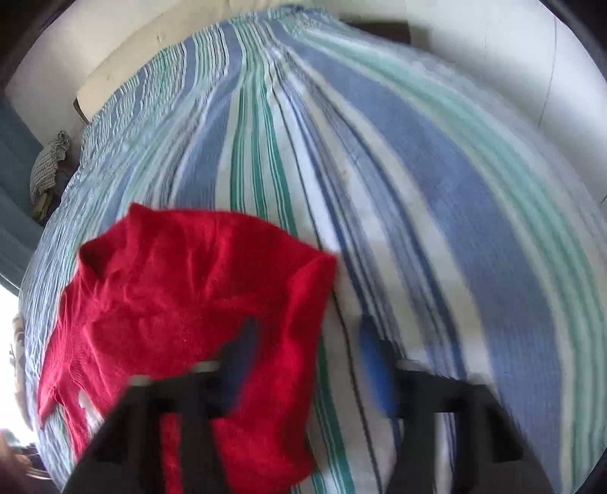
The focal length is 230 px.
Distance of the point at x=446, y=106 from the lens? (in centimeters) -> The point at x=446, y=106 sits about 16 cm away.
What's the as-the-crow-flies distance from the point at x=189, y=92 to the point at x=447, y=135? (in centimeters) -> Straight line: 77 cm.
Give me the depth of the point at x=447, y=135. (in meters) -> I'd say 0.15 m.
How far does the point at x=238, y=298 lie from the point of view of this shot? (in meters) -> The depth is 0.13 m.
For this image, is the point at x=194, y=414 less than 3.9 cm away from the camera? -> No
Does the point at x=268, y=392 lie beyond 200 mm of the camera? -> No
